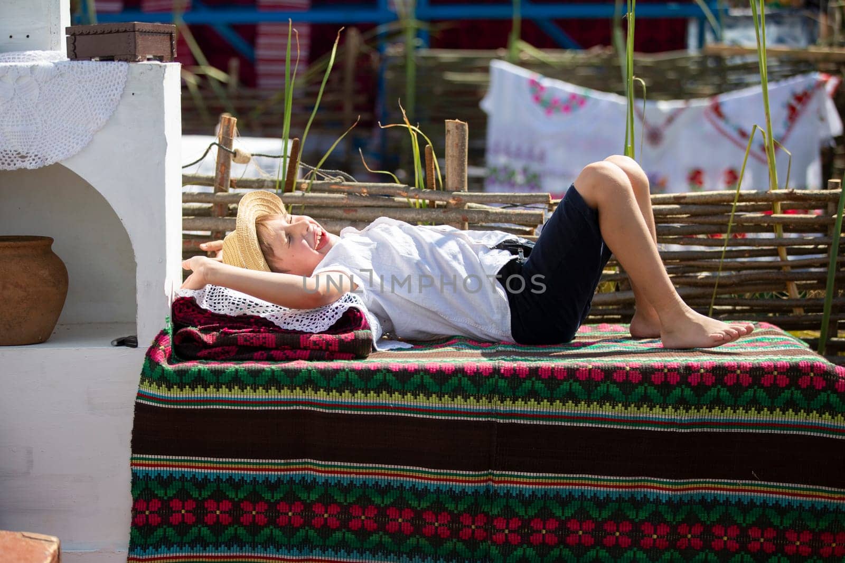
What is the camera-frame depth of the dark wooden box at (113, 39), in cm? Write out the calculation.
Edge pixels: (66, 42), (175, 42)
True size across the view ≈ 34.7 cm
Size in pixels = 175 − 66 = 109 px
Focal length ≈ 1670 px
Depth = focal length × true size ÷ size in pixels = 1670 × 34.7 ÷ 109 = 531.6 cm
